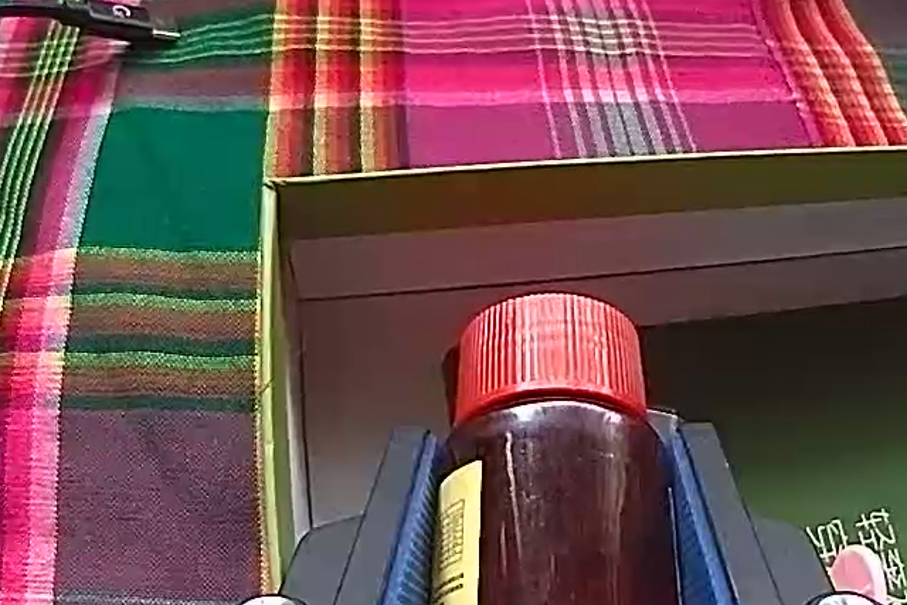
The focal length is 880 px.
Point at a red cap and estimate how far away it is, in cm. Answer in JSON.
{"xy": [527, 347], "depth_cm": 11.5}
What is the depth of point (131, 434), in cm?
13.6
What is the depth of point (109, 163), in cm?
16.7
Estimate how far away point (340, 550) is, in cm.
9.2
